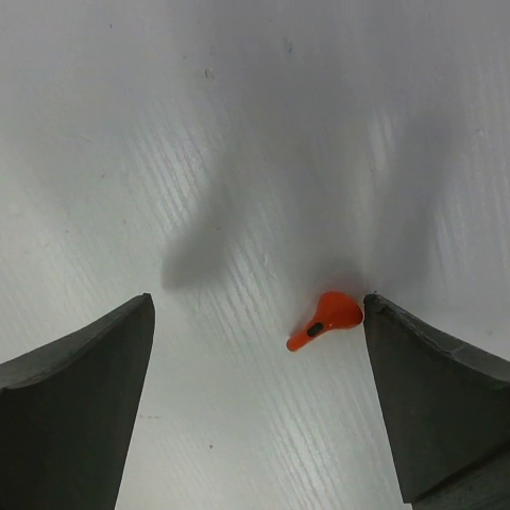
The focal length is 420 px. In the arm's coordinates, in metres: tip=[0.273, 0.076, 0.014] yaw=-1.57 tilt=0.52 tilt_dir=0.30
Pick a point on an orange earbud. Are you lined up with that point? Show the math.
Orange earbud: pixel (338, 310)
Where the gripper would land: (261, 294)
Error right in the image ≈ 0.029 m
Error up in the image ≈ -0.003 m
Image right, in the arm's axes = (cos(yaw), sin(yaw)) = (cos(-1.57), sin(-1.57)) = (0.001, -1.000)
Image up, in the arm's axes = (-sin(yaw), cos(yaw)) = (1.000, 0.001)
Move = error right · image right + error up · image up = 0.029 · (0.001, -1.000) + (-0.003) · (1.000, 0.001) = (-0.003, -0.029) m
New position = tip + move = (0.273, 0.076) + (-0.003, -0.029) = (0.270, 0.047) m
Length of the move = √((-0.003)² + (-0.029)²) = 0.029 m
Lined up (within 0.02 m)? 0.029 ≥ 0.02, so no
